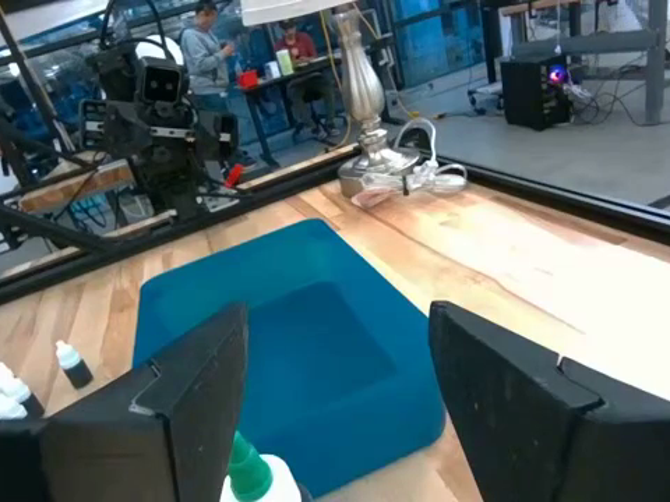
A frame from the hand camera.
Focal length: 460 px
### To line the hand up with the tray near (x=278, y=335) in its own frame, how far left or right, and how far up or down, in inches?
To center the tray near (x=278, y=335) on the tool axis, the gripper moves 1.4 in to the left and 6.2 in down.

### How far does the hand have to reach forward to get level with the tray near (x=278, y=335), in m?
The axial distance from the jaws to the tray near (x=278, y=335) is 0.259 m.

